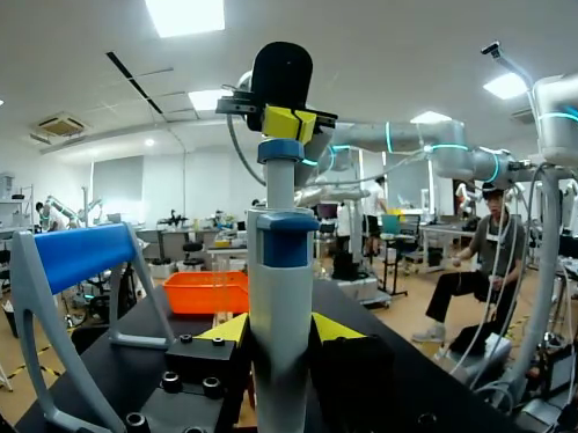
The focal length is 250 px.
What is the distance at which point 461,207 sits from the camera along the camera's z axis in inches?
125.74

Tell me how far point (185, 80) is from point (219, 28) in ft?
3.501

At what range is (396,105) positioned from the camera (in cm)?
336.5

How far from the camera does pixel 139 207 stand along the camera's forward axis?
4.853m

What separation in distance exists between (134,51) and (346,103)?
117.75 inches

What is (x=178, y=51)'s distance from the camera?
71.71 inches

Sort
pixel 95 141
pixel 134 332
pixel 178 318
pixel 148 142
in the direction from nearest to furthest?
1. pixel 134 332
2. pixel 178 318
3. pixel 95 141
4. pixel 148 142

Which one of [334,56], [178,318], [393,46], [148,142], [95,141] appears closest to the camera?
[178,318]

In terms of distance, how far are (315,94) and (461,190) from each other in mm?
2796

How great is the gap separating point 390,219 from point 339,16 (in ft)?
7.285

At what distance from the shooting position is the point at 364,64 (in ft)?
7.529

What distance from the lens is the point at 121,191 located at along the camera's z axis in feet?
15.779

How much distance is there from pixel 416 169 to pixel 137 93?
253.38 inches

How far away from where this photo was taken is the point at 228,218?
435.2cm

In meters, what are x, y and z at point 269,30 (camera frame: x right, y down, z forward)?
(-0.154, -1.664, 1.732)

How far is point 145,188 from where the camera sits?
4834 millimetres

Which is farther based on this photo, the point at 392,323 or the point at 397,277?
the point at 397,277

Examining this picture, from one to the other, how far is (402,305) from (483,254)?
122.2cm

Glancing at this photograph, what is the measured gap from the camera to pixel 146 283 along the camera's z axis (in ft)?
1.345

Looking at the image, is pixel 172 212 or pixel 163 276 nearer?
pixel 163 276

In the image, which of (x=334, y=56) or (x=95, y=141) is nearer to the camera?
(x=334, y=56)

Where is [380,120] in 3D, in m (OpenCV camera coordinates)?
(1.704, -1.773, 4.104)

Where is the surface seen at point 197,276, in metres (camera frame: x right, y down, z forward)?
(-0.294, 0.192, 0.740)
